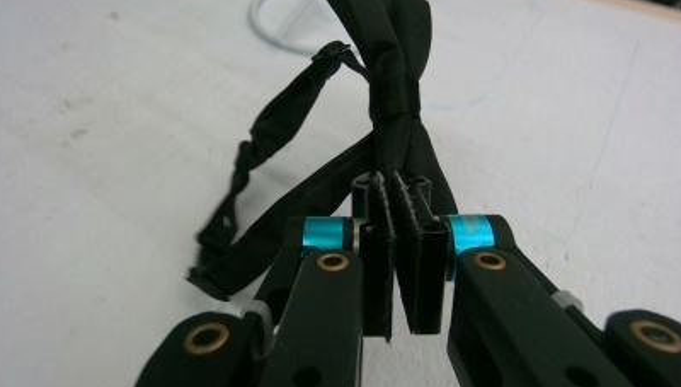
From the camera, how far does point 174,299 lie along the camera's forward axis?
159mm

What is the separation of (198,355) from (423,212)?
0.056 m

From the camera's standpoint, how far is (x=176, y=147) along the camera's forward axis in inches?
8.39

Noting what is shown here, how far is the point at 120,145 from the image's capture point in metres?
0.216

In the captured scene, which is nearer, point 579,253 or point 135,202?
point 579,253

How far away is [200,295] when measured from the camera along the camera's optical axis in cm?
15.9

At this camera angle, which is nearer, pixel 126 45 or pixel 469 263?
pixel 469 263

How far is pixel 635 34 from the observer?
0.898 ft

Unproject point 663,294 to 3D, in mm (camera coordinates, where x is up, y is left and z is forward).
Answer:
(-43, -138, 155)

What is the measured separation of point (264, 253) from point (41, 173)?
15.0cm

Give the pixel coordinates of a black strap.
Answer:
(389, 62)

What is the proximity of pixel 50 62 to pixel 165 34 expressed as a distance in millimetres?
82

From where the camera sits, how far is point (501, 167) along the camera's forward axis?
198 millimetres

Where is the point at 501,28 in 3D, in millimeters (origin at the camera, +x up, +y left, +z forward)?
(129, -126, 283)

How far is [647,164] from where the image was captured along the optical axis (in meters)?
0.197

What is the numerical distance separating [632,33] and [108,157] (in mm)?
375

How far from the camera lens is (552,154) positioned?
8.00 inches

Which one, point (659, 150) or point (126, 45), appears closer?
point (659, 150)
